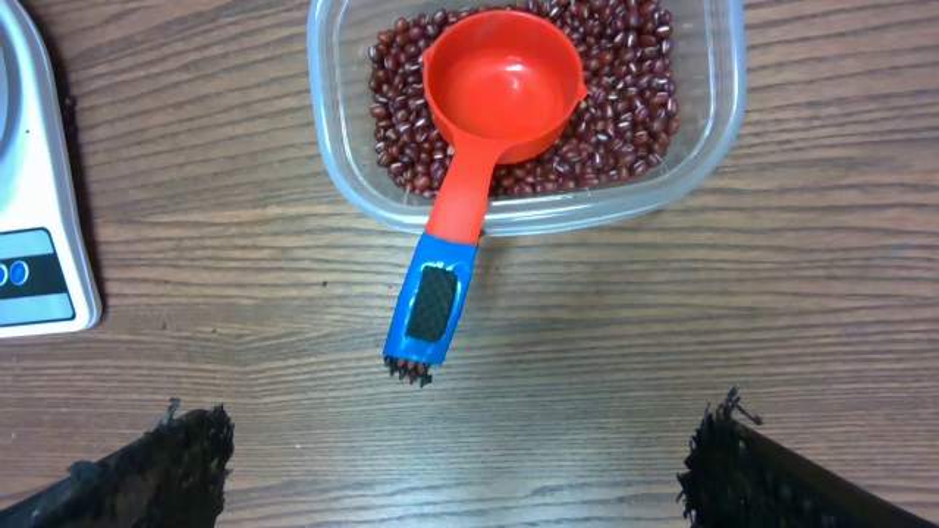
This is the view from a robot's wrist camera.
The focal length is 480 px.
Question: Quick one: lateral offset from the jaws to the scale at (50, 302)? Reply in plain English.
Answer: The left/right displacement of the scale at (50, 302) relative to the tool tip is 0.244 meters left.

Question: Along the gripper's pointing direction, how far is the fingertip plane from the scale at (50, 302)? Reply in plain English.
Answer: Ignoring sideways offset, the scale at (50, 302) is ahead of the fingertips along the approach axis by 0.167 meters.

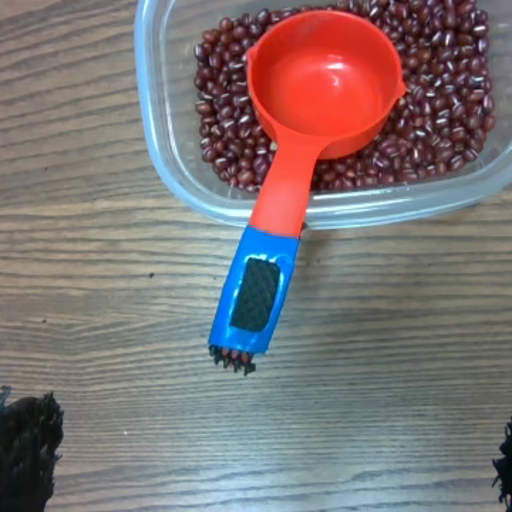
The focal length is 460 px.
Question: Quick one: lateral offset from the jaws to the bowl at (508, 161)? Reply in plain English.
Answer: The left/right displacement of the bowl at (508, 161) relative to the tool tip is 0.081 meters right.

Question: Along the gripper's pointing direction, how far is the fingertip plane from the bowl at (508, 161)? Reply in plain English.
Answer: Ignoring sideways offset, the bowl at (508, 161) is ahead of the fingertips along the approach axis by 0.099 meters.

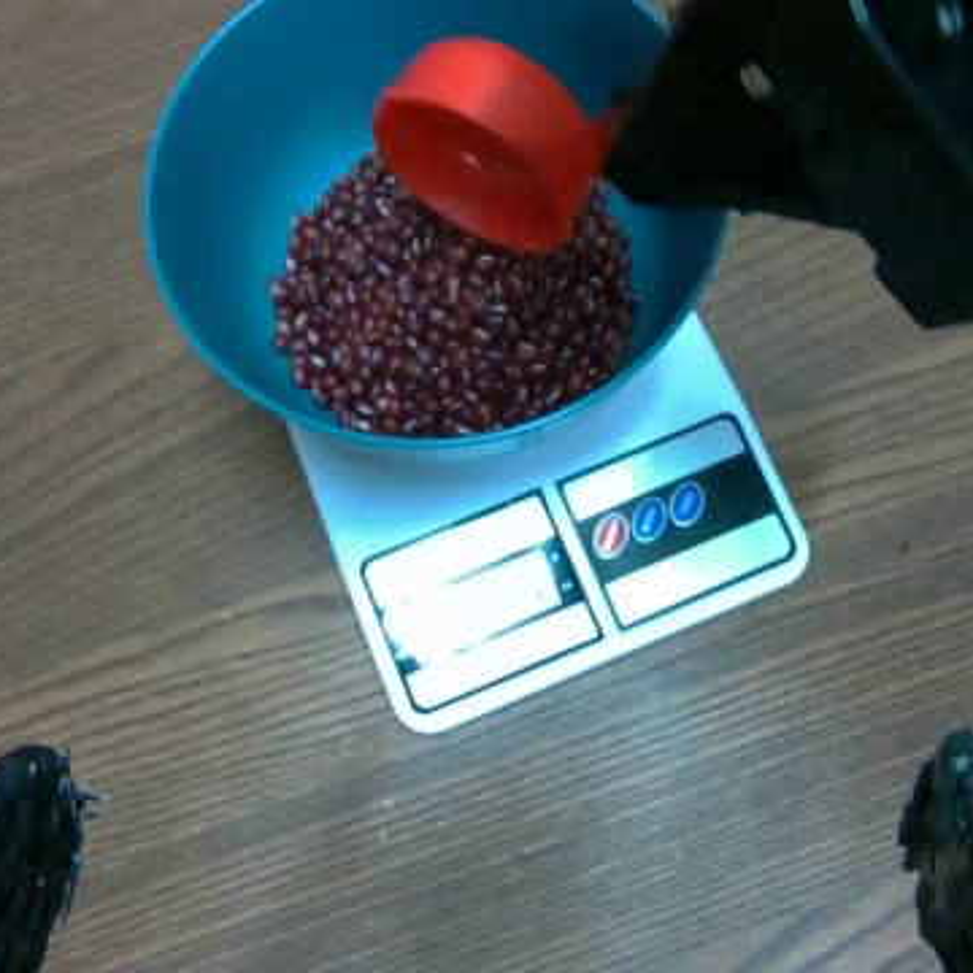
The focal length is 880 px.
Question: Quick one: lateral offset from the jaws to the blue bowl at (266, 122)? Reply in plain English.
Answer: The left/right displacement of the blue bowl at (266, 122) relative to the tool tip is 0.079 meters left.

Question: Along the gripper's pointing direction, how far is the fingertip plane from the white scale at (541, 550)? Reply in plain English.
Answer: Ignoring sideways offset, the white scale at (541, 550) is ahead of the fingertips along the approach axis by 0.190 meters.

